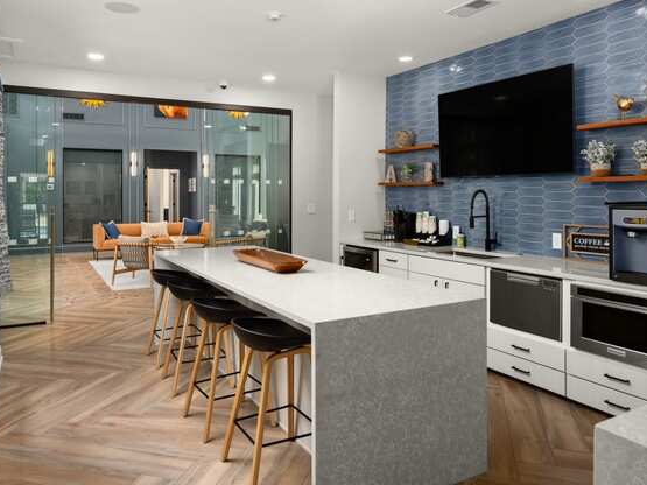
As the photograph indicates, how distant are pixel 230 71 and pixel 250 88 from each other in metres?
0.76

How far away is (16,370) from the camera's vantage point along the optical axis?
13.3 feet

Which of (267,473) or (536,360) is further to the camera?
(536,360)

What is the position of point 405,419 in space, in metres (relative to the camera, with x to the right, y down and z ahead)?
(0.33, 0.72, 2.27)

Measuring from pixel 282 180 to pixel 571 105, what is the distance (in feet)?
12.4

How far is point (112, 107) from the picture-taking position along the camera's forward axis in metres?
11.9

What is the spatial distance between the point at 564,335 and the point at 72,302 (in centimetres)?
554

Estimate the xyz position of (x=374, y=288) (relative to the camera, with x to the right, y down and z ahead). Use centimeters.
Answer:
(25, 23, 275)

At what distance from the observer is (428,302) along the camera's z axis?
2382 millimetres

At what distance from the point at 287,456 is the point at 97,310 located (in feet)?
13.9

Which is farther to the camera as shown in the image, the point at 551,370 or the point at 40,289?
the point at 40,289

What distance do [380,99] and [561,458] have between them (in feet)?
14.1

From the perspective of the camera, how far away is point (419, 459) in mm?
2311

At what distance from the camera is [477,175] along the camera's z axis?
4861 mm

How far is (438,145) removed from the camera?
530 centimetres

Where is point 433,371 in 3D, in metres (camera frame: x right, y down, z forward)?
(0.46, 0.54, 2.33)

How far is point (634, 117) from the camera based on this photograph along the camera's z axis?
3.68m

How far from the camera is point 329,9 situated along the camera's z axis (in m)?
3.99

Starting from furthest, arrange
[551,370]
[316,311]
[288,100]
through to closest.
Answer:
[288,100] > [551,370] > [316,311]

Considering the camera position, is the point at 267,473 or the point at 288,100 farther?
the point at 288,100

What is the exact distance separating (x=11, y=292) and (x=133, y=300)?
175 centimetres

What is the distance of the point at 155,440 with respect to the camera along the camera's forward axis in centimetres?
291

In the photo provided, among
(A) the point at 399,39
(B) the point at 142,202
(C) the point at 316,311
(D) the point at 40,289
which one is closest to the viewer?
(C) the point at 316,311
